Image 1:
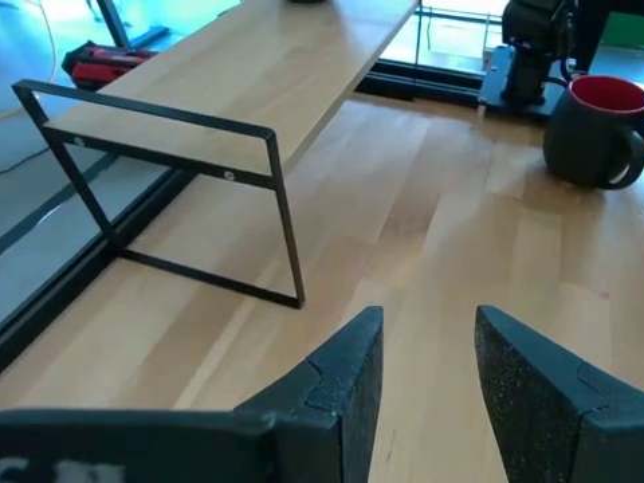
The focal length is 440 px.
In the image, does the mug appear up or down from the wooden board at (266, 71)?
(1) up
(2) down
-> 2
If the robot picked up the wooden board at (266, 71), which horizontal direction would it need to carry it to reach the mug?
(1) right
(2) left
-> 1
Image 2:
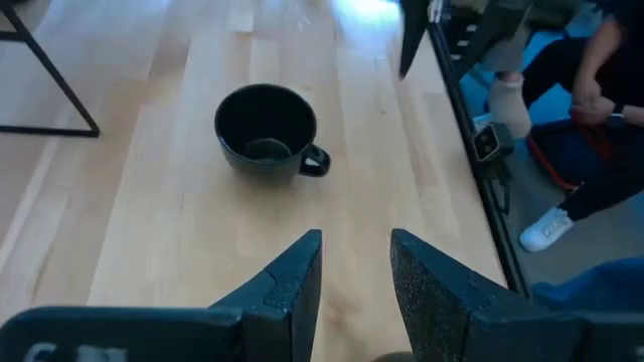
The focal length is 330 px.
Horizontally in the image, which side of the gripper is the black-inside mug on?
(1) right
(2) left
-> 2
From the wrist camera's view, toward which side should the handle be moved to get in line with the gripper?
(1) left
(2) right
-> 2
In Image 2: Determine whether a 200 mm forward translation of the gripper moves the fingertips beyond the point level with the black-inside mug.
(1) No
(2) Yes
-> 1
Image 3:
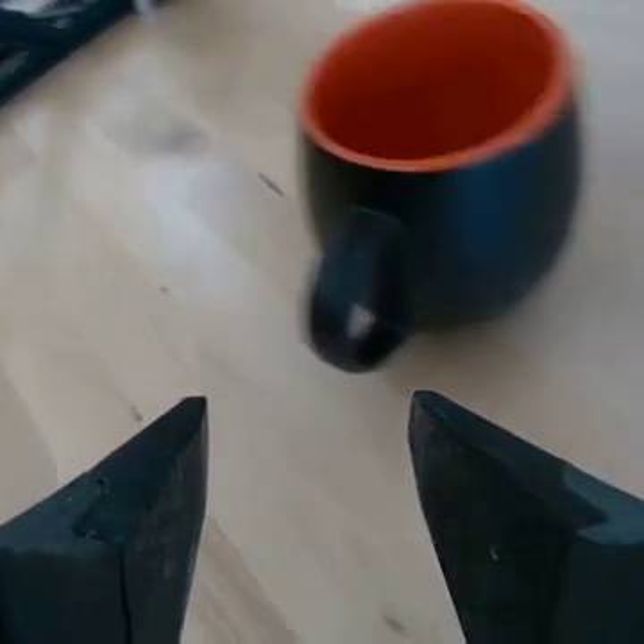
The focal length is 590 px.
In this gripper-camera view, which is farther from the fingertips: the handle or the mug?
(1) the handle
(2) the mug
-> 2
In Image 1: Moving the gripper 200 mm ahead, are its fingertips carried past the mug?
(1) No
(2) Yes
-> 1
